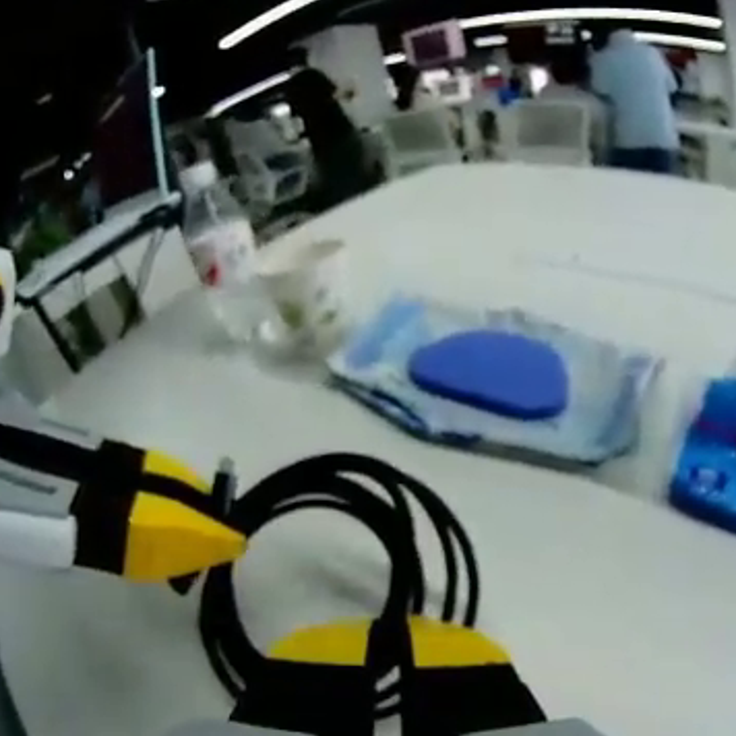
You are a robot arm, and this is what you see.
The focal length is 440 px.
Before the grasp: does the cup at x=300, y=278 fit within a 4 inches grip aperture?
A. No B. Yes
B
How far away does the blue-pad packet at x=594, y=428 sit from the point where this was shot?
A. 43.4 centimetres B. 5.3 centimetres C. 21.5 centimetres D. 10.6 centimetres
C
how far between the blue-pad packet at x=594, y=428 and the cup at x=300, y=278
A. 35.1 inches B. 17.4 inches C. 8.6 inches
C
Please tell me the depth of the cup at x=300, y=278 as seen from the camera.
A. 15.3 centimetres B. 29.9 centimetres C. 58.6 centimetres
B
